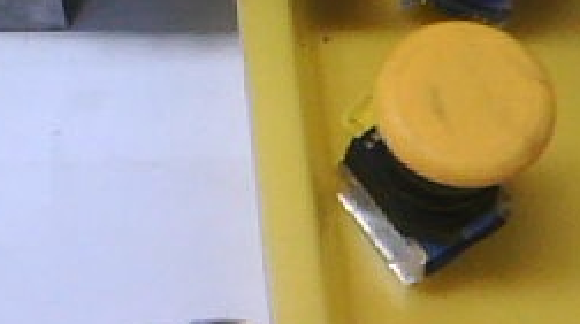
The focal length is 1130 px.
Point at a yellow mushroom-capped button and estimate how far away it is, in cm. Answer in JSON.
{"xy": [461, 95], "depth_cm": 23.7}
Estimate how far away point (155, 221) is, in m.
0.309
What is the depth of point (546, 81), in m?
0.240
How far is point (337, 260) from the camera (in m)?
0.295
